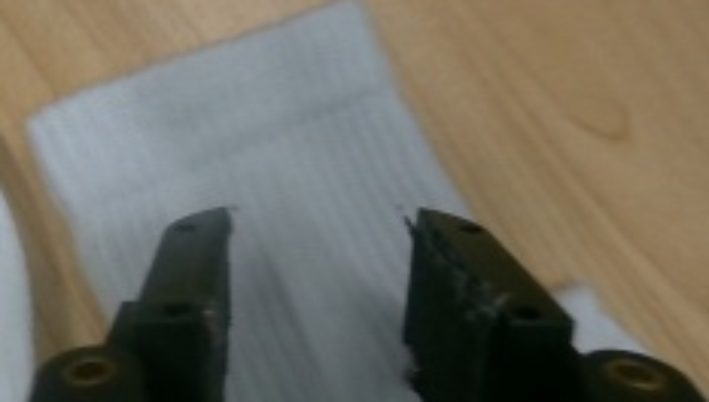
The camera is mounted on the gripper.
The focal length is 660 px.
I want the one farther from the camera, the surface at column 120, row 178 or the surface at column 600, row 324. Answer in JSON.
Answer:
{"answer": "surface at column 600, row 324"}
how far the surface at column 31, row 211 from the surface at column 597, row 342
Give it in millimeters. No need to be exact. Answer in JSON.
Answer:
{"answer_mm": 117}
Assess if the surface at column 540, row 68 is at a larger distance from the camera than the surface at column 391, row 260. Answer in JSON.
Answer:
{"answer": true}
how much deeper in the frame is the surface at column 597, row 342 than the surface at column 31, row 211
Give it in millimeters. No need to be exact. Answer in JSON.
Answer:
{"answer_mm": 28}
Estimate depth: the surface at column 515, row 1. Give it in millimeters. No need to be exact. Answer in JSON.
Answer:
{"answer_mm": 160}
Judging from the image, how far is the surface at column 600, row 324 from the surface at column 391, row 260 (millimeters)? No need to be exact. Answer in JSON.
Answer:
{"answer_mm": 47}
